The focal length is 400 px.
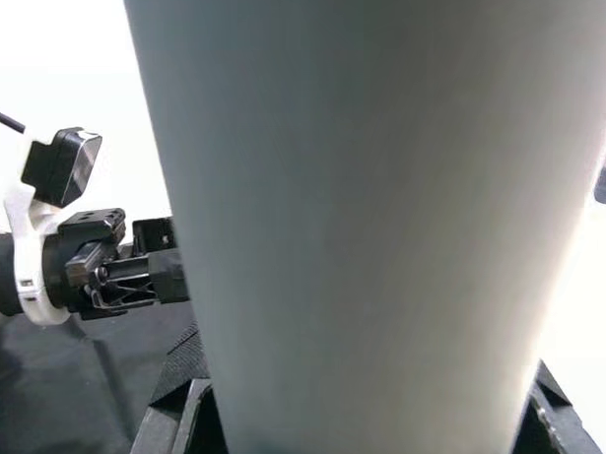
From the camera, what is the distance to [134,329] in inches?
13.28

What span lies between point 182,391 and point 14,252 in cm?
18.0

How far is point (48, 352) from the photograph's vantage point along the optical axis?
0.316m

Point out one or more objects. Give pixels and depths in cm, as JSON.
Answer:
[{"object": "held leg", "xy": [360, 214], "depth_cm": 4.1}]

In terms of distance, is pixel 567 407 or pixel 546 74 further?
pixel 567 407

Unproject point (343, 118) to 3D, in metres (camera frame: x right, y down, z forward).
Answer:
(0.004, -0.010, 0.037)

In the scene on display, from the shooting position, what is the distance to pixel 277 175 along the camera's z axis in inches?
1.59

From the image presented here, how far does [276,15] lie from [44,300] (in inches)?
8.52

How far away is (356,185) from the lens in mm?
40

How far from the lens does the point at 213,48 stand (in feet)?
0.119

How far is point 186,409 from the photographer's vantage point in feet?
0.211

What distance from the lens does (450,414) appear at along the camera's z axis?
0.055 meters

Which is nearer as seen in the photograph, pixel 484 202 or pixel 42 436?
pixel 484 202

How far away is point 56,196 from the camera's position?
19.4 centimetres

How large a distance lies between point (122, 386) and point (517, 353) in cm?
29.8

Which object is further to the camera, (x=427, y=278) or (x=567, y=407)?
(x=567, y=407)

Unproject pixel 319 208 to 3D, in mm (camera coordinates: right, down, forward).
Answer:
(2, -2, 41)

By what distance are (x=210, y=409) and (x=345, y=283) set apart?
38mm
